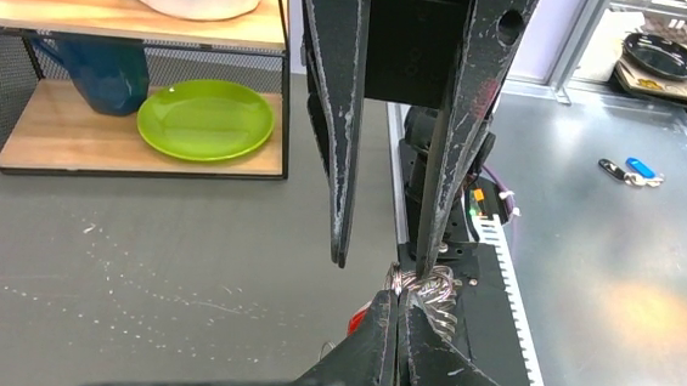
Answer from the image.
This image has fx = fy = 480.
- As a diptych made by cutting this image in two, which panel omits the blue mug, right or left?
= right
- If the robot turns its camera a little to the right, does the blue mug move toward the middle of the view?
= no
